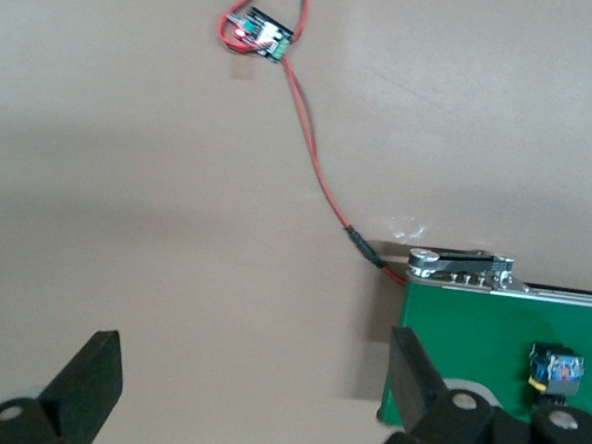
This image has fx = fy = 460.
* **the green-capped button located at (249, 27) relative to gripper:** left by 26 mm / up by 173 mm / forward by 293 mm
